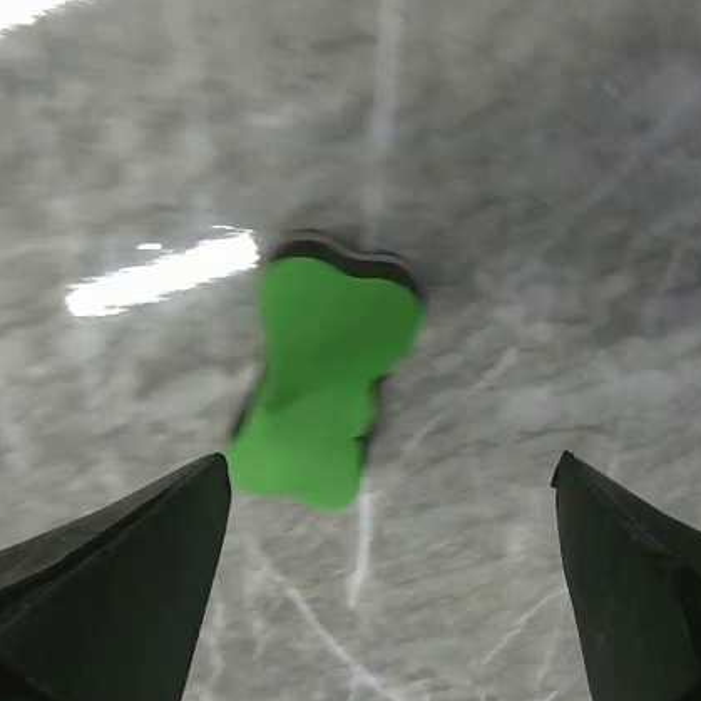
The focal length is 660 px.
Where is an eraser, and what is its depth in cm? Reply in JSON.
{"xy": [318, 388], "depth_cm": 16.3}
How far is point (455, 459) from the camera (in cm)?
19.9
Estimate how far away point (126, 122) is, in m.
0.14
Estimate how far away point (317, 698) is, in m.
0.28
